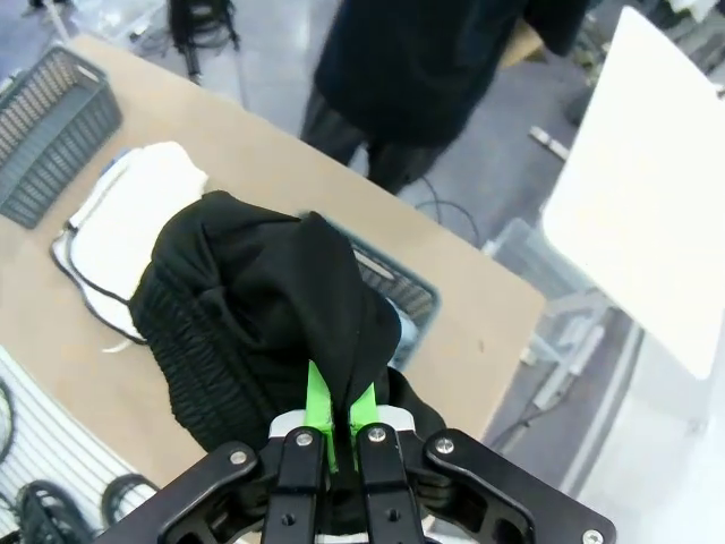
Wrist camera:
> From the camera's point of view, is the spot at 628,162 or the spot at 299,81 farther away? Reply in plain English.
Of the spot at 299,81 and the spot at 628,162, the more remote from the camera is the spot at 299,81.
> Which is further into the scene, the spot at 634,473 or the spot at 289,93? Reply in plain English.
In terms of distance to the camera, between the spot at 634,473 and the spot at 289,93 the larger belongs to the spot at 289,93.
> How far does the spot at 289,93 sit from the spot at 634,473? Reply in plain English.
A string stretched from the spot at 634,473 to the spot at 289,93 would measure 217 centimetres.
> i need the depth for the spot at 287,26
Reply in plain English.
Relative to the camera, the spot at 287,26 sits at a depth of 184 centimetres.
